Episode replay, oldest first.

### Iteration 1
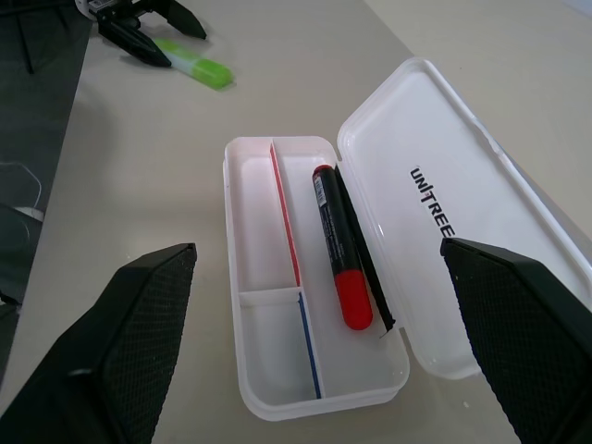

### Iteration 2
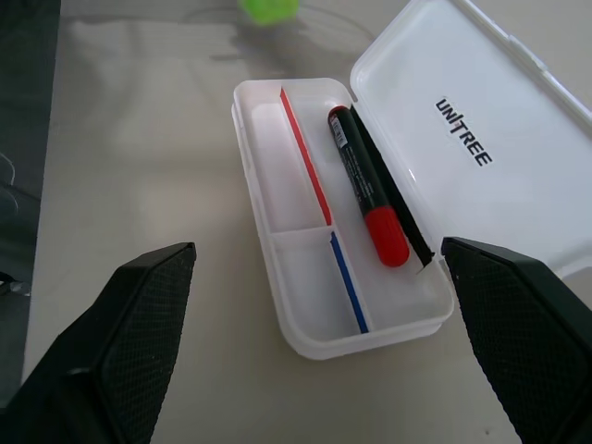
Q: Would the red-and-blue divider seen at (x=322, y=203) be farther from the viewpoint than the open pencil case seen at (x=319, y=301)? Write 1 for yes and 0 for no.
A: 1
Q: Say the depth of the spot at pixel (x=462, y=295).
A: 9.3 centimetres
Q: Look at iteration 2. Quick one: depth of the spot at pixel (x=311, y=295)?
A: 19.0 centimetres
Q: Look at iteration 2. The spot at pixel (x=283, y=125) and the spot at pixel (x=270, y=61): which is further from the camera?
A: the spot at pixel (x=270, y=61)
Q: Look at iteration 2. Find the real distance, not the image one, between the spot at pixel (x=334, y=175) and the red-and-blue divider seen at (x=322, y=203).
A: 3.0 centimetres
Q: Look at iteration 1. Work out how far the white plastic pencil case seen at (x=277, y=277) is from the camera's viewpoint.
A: 23.1 centimetres
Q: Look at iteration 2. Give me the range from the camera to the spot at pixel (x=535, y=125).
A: 16.8 centimetres
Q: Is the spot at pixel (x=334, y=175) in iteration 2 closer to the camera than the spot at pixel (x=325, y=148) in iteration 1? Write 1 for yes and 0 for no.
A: 1
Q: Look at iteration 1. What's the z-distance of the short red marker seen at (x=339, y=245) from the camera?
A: 23.1 centimetres
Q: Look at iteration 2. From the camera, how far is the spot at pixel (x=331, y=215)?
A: 21.8 centimetres
